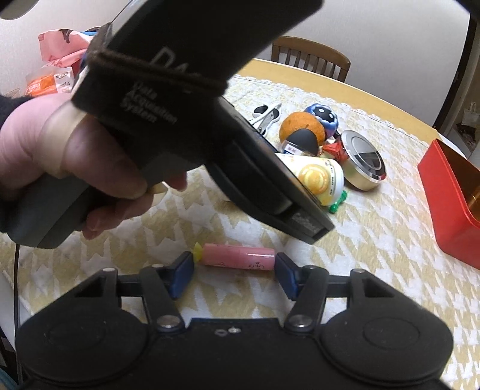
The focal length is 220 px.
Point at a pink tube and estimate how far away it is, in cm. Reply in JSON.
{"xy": [244, 257], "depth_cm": 15.4}
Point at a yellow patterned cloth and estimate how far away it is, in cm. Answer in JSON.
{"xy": [382, 233], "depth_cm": 19.4}
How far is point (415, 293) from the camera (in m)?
0.150
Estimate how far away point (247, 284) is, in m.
0.157
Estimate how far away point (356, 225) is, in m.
0.198
